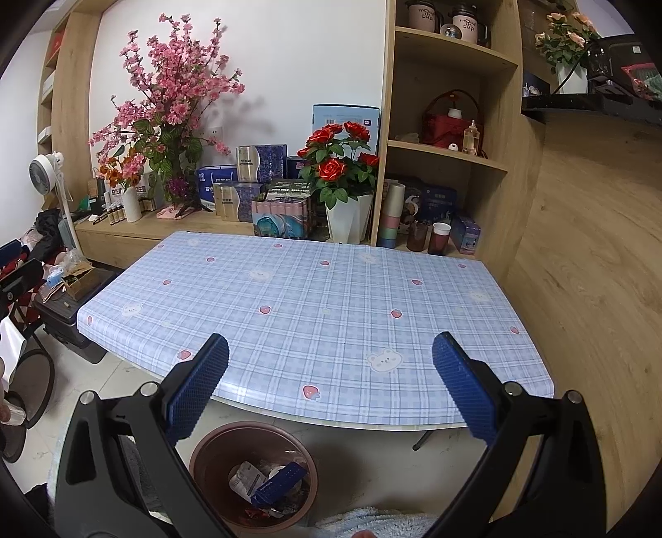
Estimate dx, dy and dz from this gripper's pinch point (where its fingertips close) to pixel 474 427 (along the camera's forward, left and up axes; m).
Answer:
(-0.062, -0.051, -0.022)

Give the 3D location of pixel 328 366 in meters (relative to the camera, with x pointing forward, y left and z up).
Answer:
(0.436, 0.005, -0.183)

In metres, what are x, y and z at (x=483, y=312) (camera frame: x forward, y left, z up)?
(0.572, -0.398, -0.124)

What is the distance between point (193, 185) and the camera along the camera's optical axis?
1.137 meters

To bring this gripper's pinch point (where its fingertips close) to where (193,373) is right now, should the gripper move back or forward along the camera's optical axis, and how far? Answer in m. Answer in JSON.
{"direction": "back", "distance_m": 0.051}

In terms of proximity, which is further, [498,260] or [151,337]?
[498,260]

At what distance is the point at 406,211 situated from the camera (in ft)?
3.207

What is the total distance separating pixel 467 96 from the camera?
2.503ft

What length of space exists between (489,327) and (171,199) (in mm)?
1451

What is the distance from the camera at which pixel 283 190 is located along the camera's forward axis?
969mm

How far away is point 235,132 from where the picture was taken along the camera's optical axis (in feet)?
3.522

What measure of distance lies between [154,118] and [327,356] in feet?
4.086

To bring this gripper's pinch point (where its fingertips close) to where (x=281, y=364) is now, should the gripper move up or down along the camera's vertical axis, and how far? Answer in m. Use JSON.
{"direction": "down", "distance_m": 0.144}

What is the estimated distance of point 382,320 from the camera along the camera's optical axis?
0.548 m

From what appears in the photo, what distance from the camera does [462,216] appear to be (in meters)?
0.949

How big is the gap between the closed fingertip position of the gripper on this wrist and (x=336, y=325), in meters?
0.409

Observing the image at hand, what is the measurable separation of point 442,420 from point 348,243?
66.3 centimetres

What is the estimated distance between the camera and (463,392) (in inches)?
3.15

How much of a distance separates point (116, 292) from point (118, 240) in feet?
2.429

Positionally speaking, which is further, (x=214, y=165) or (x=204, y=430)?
(x=214, y=165)

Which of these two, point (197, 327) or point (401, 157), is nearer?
point (197, 327)

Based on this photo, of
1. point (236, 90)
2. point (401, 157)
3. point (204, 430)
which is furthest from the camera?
point (401, 157)

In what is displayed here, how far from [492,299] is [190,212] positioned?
1.375m

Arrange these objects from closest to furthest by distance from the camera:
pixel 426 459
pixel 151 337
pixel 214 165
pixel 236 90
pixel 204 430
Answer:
pixel 151 337 < pixel 426 459 < pixel 204 430 < pixel 236 90 < pixel 214 165

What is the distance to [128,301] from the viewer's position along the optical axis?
0.523m

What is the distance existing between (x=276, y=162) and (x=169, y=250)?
0.540m

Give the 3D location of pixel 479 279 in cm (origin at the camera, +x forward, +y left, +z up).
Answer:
(71.7, -47.4, -4.5)
